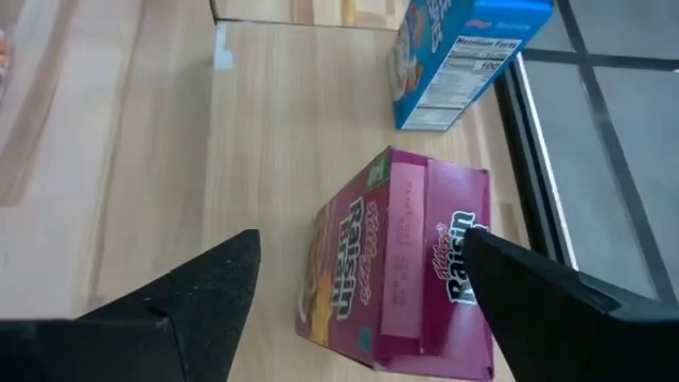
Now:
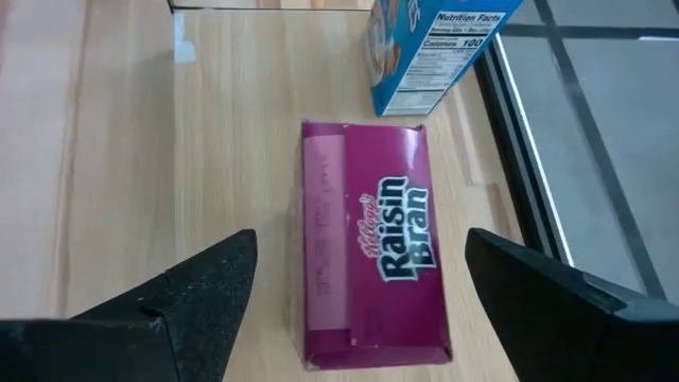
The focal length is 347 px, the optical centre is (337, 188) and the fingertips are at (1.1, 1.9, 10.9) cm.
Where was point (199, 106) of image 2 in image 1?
[234, 110]
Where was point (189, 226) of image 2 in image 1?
[215, 225]
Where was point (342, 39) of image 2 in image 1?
[368, 56]
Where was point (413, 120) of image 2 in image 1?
[431, 135]
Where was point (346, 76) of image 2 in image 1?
[370, 90]
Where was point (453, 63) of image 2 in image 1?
[471, 83]
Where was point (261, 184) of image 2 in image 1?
[284, 186]
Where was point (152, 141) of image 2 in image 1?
[187, 140]
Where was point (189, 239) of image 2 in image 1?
[214, 238]
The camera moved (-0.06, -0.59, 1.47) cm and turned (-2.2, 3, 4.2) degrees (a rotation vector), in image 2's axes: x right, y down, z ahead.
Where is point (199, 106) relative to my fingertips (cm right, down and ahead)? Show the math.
In image 1: (234, 110)
Lens distortion: small
Corrected for the turn = (234, 110) rotated by (2.2, -3, -4.2) degrees = (207, 103)
Disparity in x = 207 - 199 = 8 px, too small to triangulate
Depth ≈ 23.5 cm
Right of the camera = (x - centre x) * depth / focal length = (199 - 337) * 23.5 / 347 = -9.3 cm
Down from the camera = (y - centre y) * depth / focal length = (106 - 188) * 23.5 / 347 = -5.6 cm
Offset = (right, down, depth) - fingertips = (-9.3, -5.6, 23.5) - (1.1, 1.9, 10.9) = (-10.4, -7.5, 12.6) cm
Between the fingers? no
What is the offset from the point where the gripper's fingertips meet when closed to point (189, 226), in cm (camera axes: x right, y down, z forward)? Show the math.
In image 1: (215, 225)
Lens distortion: small
Corrected for the turn = (215, 225) rotated by (2.2, -3, -4.2) degrees = (197, 222)
Disparity in x = 197 - 189 = 8 px, too small to triangulate
Depth ≈ 21.0 cm
Right of the camera = (x - centre x) * depth / focal length = (189 - 337) * 21.0 / 347 = -9.0 cm
Down from the camera = (y - centre y) * depth / focal length = (226 - 188) * 21.0 / 347 = 2.3 cm
Offset = (right, down, depth) - fingertips = (-9.0, 2.3, 21.0) - (1.1, 1.9, 10.9) = (-10.1, 0.4, 10.1) cm
Between the fingers? no
